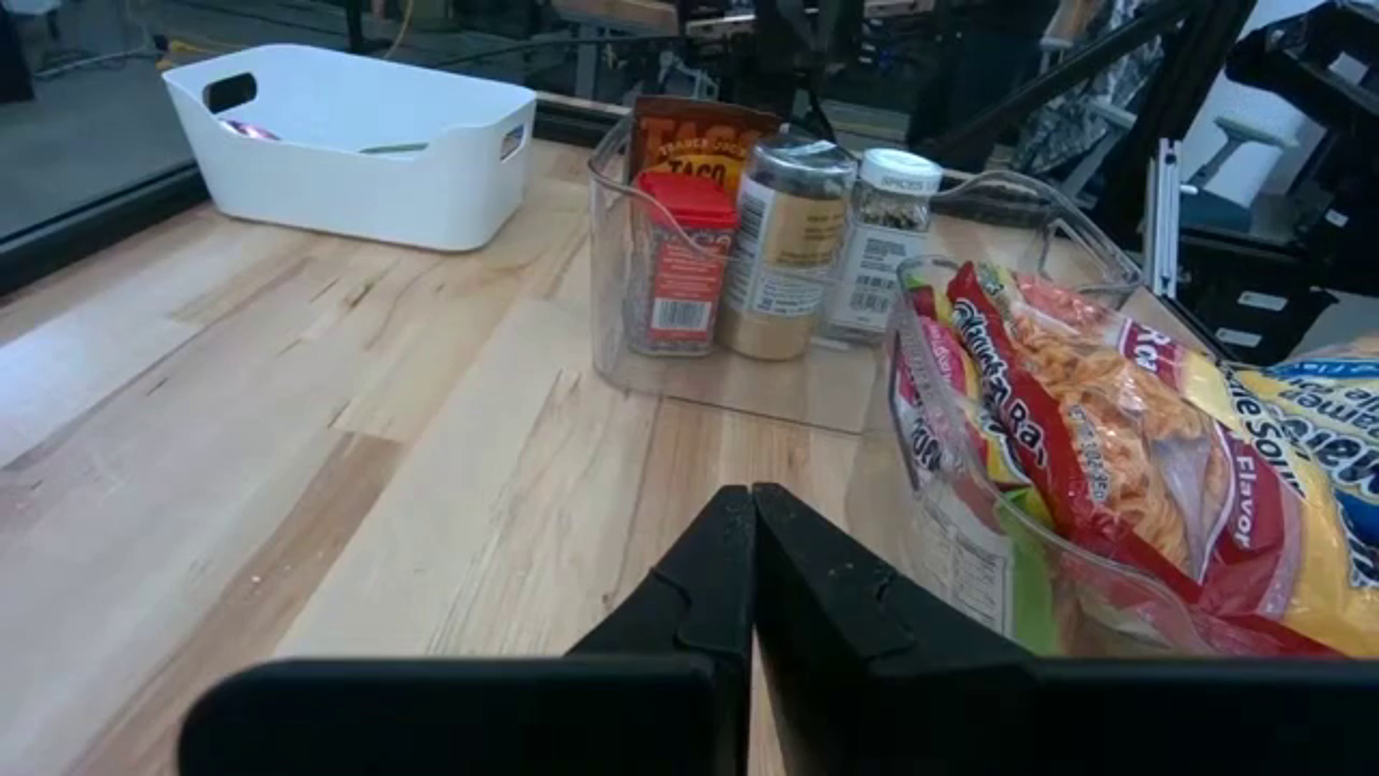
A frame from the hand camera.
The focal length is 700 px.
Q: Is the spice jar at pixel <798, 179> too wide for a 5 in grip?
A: No.
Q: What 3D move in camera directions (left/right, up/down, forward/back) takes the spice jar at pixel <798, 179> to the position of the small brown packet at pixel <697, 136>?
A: Left 2.0 in, then up 1.4 in, then forward 1.5 in.
